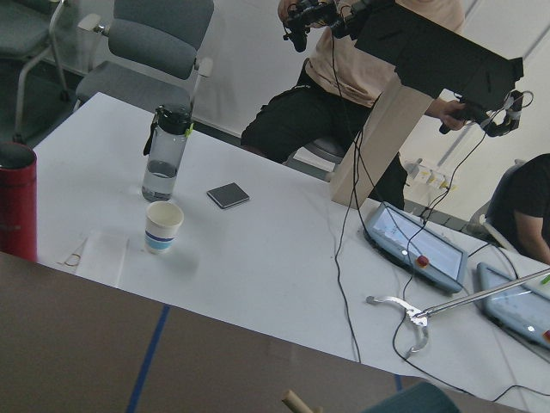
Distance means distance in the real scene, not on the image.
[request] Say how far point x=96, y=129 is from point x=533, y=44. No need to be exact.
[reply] 88 inches
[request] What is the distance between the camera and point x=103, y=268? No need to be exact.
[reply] 30 inches
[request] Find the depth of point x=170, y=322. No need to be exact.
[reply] 24 inches
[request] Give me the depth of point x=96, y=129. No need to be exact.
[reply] 42 inches
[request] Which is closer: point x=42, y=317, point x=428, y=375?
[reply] point x=42, y=317
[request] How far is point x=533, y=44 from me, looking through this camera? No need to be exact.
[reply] 84 inches
